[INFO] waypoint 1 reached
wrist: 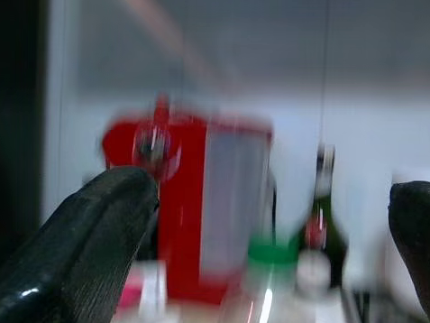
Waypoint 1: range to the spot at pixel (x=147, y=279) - 50.0cm
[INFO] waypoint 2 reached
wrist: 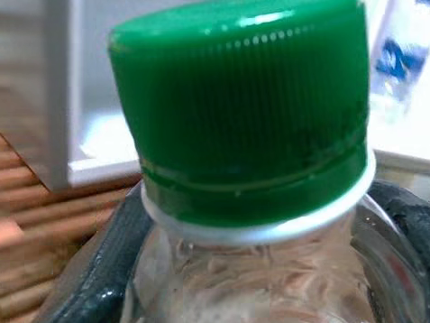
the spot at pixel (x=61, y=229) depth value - 36.9cm
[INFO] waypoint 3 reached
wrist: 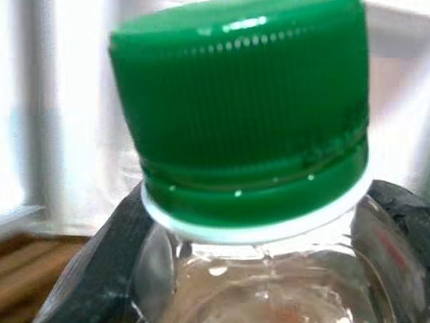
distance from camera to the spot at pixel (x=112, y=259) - 6.4cm
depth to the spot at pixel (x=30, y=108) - 35.1cm
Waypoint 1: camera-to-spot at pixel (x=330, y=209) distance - 60.0cm
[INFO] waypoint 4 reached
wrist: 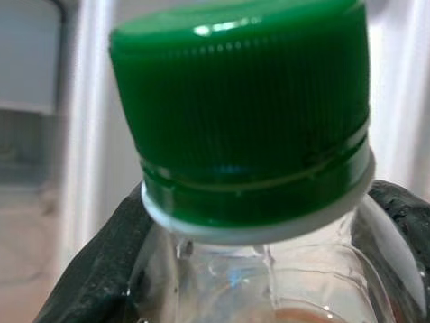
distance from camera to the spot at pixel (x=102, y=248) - 6.8cm
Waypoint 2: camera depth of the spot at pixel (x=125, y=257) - 6.6cm
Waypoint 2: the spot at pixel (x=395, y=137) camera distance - 55.1cm
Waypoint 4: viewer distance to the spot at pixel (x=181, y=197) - 6.2cm
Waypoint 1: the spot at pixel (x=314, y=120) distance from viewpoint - 68.2cm
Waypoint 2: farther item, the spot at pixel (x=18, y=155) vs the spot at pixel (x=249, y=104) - The spot at pixel (x=18, y=155)
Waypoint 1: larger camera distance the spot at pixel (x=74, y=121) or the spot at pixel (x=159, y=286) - The spot at pixel (x=74, y=121)
